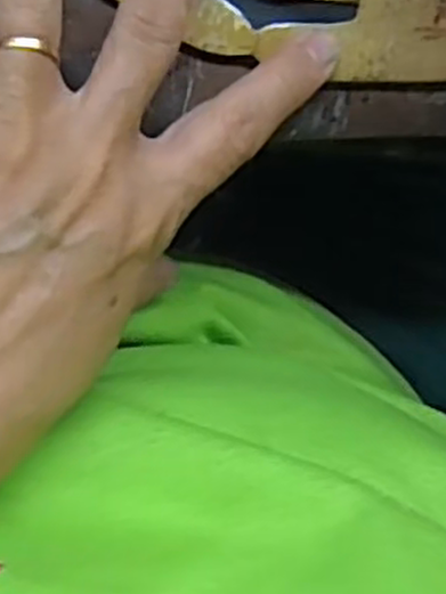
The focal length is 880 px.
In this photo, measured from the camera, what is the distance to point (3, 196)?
7.93 inches

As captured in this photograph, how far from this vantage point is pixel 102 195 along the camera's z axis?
21.2cm

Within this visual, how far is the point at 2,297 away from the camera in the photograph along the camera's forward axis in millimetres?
203

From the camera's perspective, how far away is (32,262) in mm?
206

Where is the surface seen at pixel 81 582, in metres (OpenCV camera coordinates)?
(-0.032, 0.064, 0.206)

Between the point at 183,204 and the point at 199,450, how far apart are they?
0.065 m

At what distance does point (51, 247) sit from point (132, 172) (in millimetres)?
31

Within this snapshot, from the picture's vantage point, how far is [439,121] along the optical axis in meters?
0.280

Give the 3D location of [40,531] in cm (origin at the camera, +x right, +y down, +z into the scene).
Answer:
(-4.4, 5.5, 21.5)

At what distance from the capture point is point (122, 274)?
0.726 ft

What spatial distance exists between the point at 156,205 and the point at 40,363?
4.9 cm

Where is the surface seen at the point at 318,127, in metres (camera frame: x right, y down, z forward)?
(0.030, -0.053, 0.273)

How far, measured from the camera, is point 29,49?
205 mm

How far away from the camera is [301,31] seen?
260 millimetres

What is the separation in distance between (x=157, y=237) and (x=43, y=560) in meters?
0.081

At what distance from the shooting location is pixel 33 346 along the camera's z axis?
207mm

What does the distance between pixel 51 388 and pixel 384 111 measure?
0.447ft
